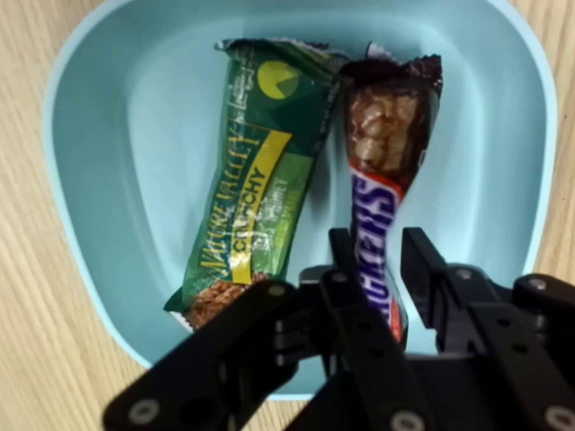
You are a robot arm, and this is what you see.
Kindly provide the distance between the green Nature Valley bar near [263, 179] and the light-blue square dish near [169, 120]. Measure in centimeters. Reply in plain English. -> The straight-line distance between the green Nature Valley bar near [263, 179] and the light-blue square dish near [169, 120] is 5.3 cm.
Under 30 cm from the camera, the light-blue square dish near [169, 120]? (Y/N) -> Y
So how far is pixel [556, 239] from pixel [239, 111] in centimeters? Reply in plain English. -> The distance of pixel [556, 239] from pixel [239, 111] is about 16.0 cm.
What's the z-distance of pixel [202, 64] from the camera in centimeters? Reply in plain English. -> The range from the camera to pixel [202, 64] is 17.3 cm.
Estimate how far from the lens pixel [239, 111] is. Measure in centimeters. Reply in plain English. -> From where the picture was taken, pixel [239, 111] is about 15.5 cm away.
Roughly how far is pixel [91, 137] from pixel [10, 365] in the actual scene in centimeters? Reply in plain English. -> The direct distance between pixel [91, 137] and pixel [10, 365] works out to 16.3 cm.
Estimate the distance between the camera and the green Nature Valley bar near [263, 179]. Measure in centimeters. Reply in plain English. -> From where the picture was taken, the green Nature Valley bar near [263, 179] is about 16.3 cm away.
